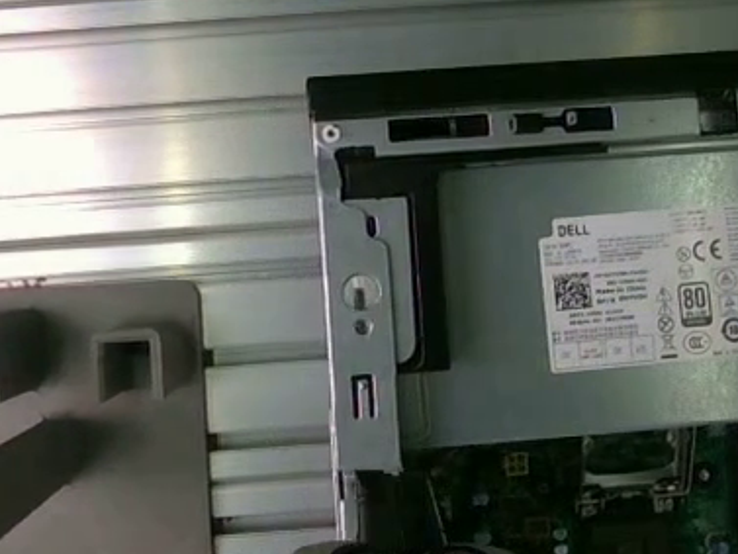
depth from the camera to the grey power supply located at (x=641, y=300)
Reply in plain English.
Roughly 21.8 centimeters.

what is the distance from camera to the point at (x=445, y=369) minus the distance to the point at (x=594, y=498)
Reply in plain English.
Close to -15.1 centimeters.

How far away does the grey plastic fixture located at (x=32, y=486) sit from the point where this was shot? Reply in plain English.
It's 31.9 centimeters away.

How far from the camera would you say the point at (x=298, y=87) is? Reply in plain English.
36.9 centimeters.

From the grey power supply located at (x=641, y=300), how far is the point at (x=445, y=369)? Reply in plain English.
Close to 5.9 centimeters.

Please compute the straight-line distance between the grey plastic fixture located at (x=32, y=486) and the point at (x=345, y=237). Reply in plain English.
20.2 centimeters

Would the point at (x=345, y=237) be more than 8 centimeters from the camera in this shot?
yes

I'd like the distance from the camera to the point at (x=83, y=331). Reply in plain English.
It's roughly 36.3 centimeters from the lens.

